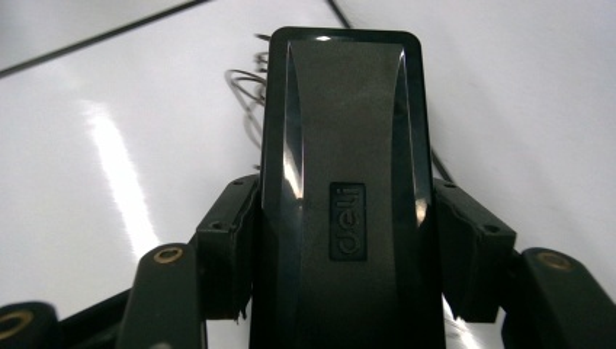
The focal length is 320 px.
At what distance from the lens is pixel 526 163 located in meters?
0.129

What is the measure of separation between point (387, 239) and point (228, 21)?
117mm

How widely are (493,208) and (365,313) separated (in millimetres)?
82

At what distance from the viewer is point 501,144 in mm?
130

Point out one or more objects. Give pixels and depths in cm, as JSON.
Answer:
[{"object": "whiteboard eraser", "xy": [342, 197], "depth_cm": 7.6}]

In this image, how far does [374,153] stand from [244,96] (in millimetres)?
69

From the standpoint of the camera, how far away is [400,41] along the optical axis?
0.088m

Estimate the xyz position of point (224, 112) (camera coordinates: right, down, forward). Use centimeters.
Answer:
(-3.3, -2.4, 12.5)

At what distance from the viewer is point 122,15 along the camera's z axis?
0.461 feet

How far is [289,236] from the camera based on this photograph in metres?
0.074

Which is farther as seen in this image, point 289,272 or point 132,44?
point 132,44

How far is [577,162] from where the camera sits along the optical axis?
0.130 m

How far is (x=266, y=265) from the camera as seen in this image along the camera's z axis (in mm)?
73

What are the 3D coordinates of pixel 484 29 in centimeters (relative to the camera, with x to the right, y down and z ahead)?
(8.2, -6.7, 14.6)

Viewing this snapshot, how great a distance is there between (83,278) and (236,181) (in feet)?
0.222

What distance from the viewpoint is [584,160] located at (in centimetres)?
13.0

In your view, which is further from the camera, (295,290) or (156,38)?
(156,38)

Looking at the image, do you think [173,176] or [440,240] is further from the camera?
[173,176]
